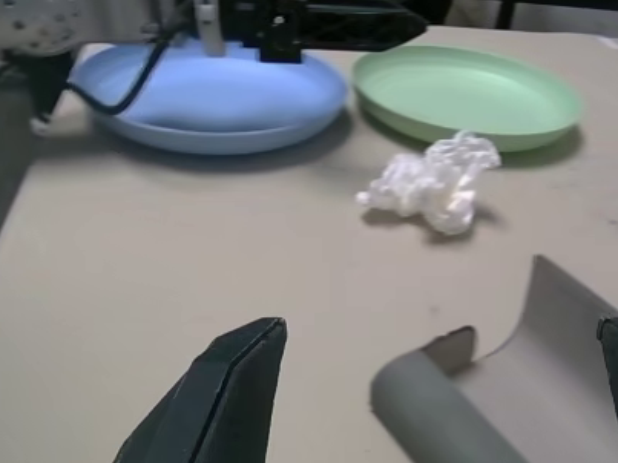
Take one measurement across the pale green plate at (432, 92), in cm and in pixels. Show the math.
Physical size ≈ 18.4 cm
Endpoints: (354, 82), (579, 113)
Size in the image = √((579 - 354)² + (113 - 82)²) = 227 px
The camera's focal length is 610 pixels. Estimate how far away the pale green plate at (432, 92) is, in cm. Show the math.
Distance = focal length · physical size / size in the image = 610 · 18.4 / 227 = 49.4 cm
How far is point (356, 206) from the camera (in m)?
0.367
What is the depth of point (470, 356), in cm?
26.3
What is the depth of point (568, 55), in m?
0.686
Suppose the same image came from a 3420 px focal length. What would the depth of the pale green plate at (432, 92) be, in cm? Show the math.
Distance = focal length · physical size / size in the image = 3420 · 18.4 / 227 = 277.2 cm
